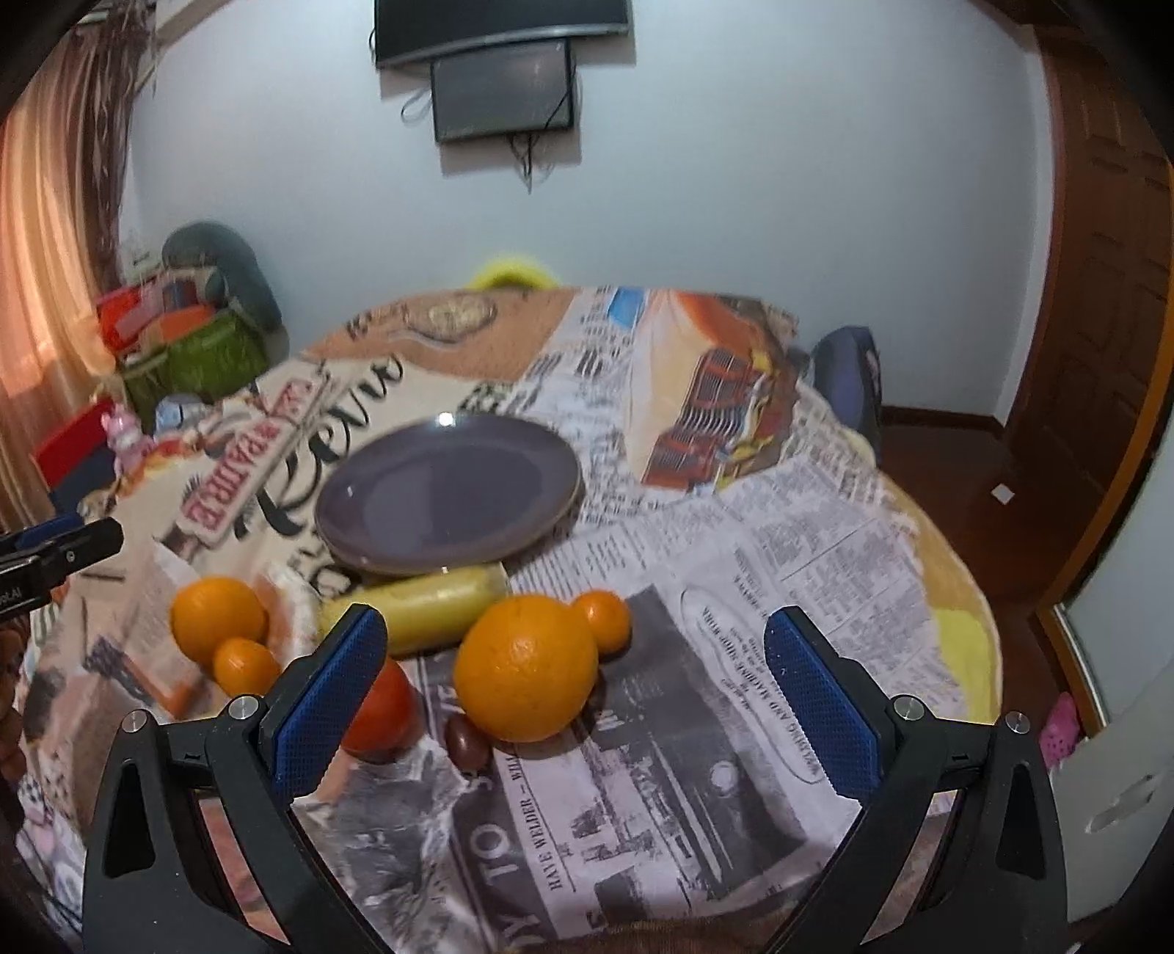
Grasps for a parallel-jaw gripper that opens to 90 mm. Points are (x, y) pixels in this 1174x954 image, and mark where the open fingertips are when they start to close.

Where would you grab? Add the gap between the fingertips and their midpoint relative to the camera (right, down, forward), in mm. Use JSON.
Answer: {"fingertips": [[436, 699], [619, 654]], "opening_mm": 86, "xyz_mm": [-20, 86, 189]}

